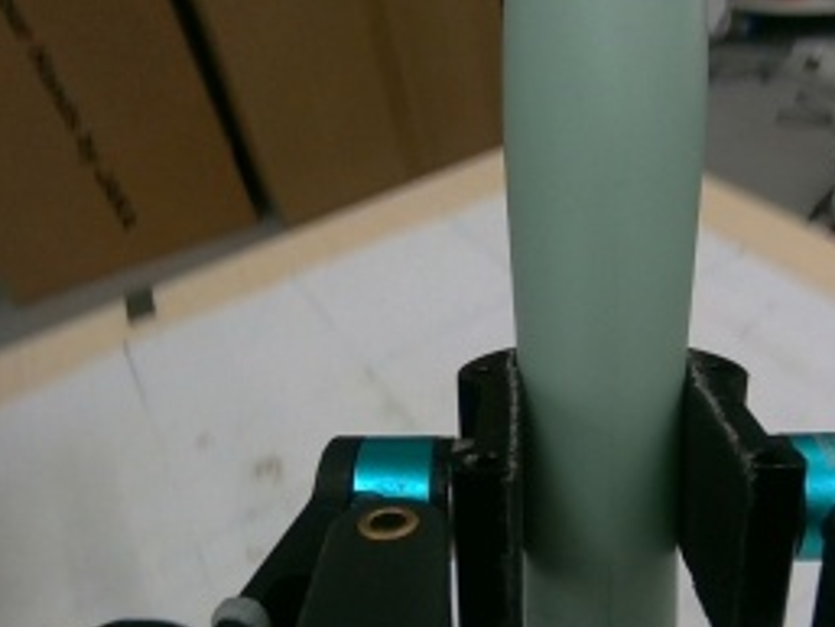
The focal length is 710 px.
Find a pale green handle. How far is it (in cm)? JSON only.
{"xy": [602, 50], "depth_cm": 7.7}
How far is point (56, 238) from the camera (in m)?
1.83
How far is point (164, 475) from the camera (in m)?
0.39
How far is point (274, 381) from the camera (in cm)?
44.4
